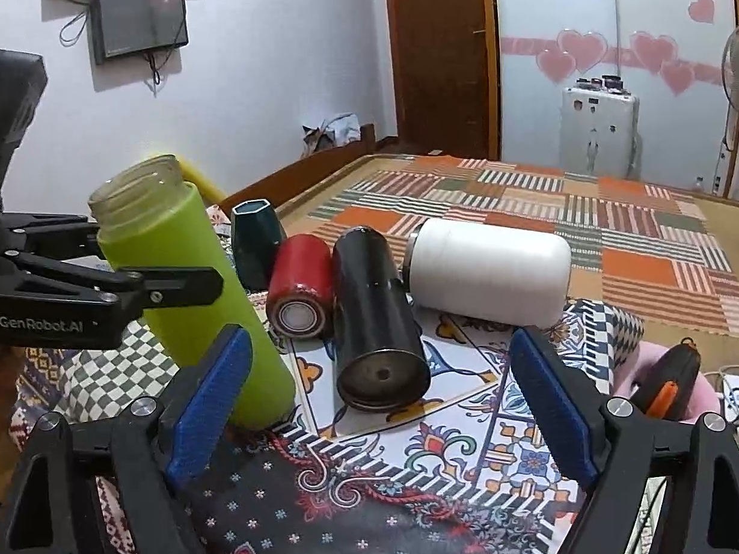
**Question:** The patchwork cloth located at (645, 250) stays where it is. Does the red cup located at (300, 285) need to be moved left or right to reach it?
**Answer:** Right.

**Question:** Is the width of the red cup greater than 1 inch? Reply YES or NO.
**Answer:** YES.

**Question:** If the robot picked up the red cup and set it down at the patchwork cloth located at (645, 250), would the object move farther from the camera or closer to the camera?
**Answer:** Farther.

